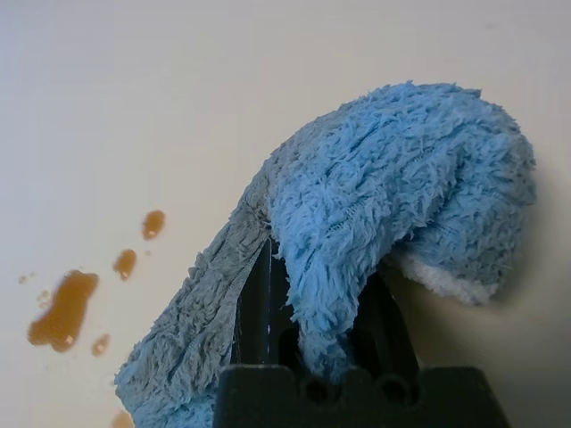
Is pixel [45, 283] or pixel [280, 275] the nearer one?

pixel [280, 275]

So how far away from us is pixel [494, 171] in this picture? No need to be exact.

3 inches

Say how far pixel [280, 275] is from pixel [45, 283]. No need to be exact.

7 inches

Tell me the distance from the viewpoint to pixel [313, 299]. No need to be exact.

3 inches

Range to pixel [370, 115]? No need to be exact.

4 inches

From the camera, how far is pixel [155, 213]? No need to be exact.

7 inches

